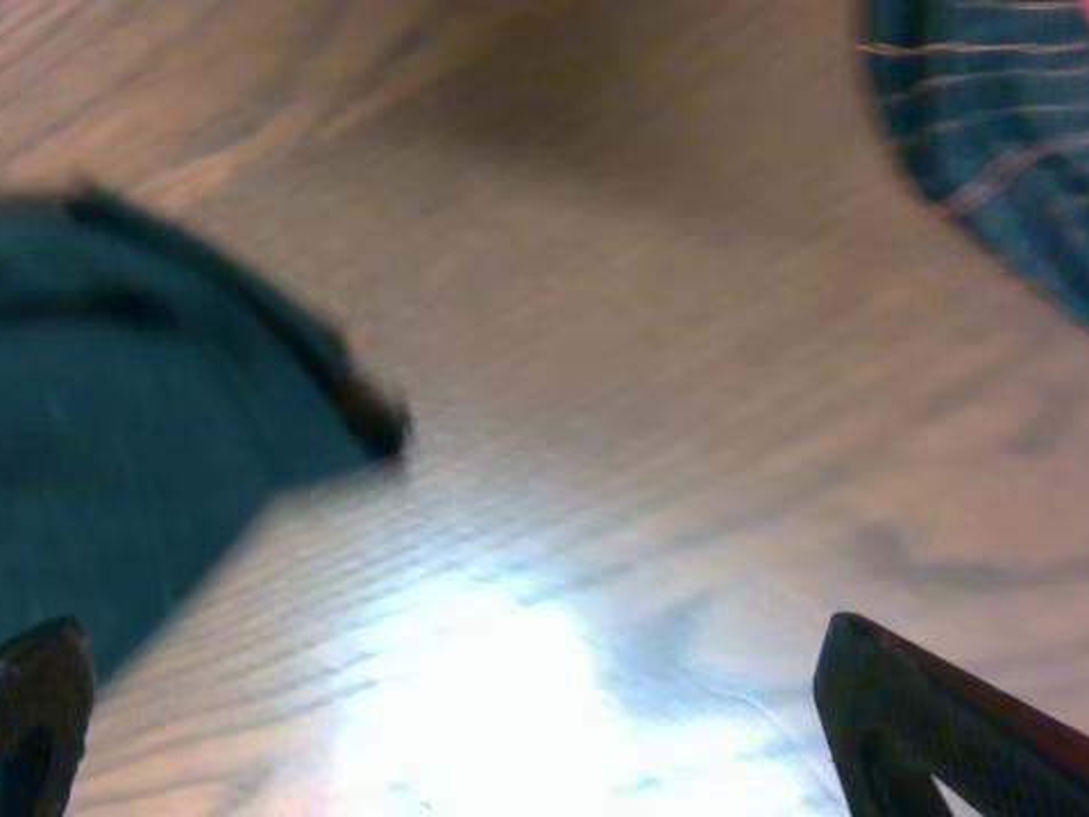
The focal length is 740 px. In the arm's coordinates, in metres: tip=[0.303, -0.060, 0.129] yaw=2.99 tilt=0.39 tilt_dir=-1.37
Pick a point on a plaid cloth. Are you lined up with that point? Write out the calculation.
Plaid cloth: at (1037, 139)
Where the gripper would land: (513, 484)
Error right in the image ~ 0.138 m
Error up in the image ~ 0.100 m
Image right, in the arm's axes = (cos(yaw), sin(yaw)) = (cos(2.99), sin(2.99)) = (-0.989, 0.151)
Image up, in the arm's axes = (-sin(yaw), cos(yaw)) = (-0.151, -0.989)
Move = error right * image right + error up * image up = 0.138 * (-0.989, 0.151) + 0.100 * (-0.151, -0.989) = (-0.152, -0.078) m
New position = tip + move = (0.303, -0.060) + (-0.152, -0.078) = (0.151, -0.138) m
Length of the move = sqrt((-0.152)**2 + (-0.078)**2) = 0.171 m
Lined up (within 0.02 m)? 0.171 >= 0.02, so no
